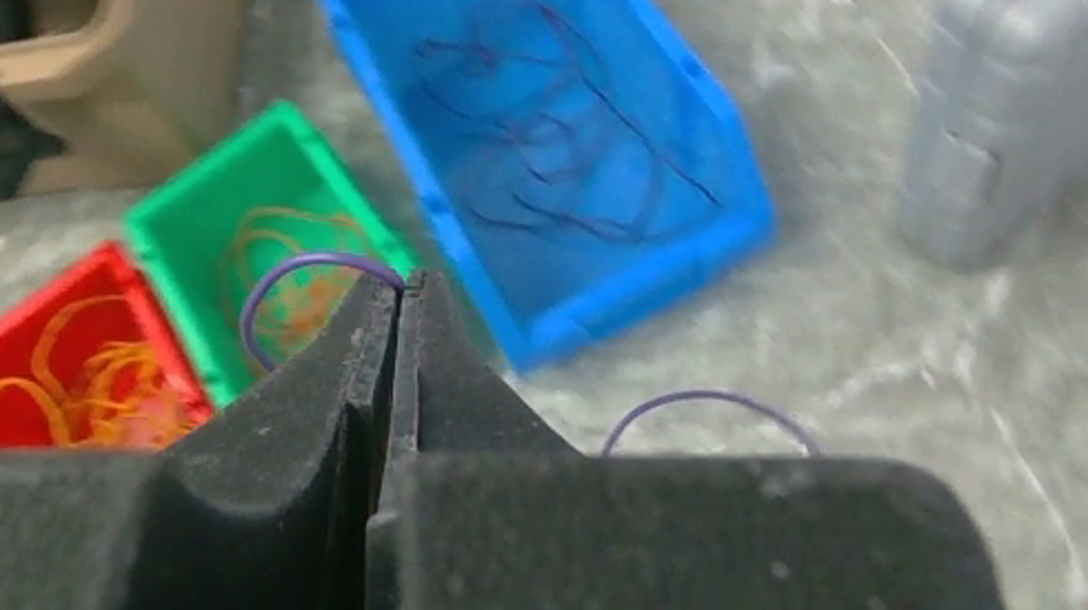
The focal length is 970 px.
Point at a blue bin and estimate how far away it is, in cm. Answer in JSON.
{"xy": [560, 118], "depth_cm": 60.0}
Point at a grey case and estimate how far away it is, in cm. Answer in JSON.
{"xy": [1064, 3], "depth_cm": 34.0}
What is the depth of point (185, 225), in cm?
57.3
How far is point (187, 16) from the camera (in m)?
0.60
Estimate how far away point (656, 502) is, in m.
0.03
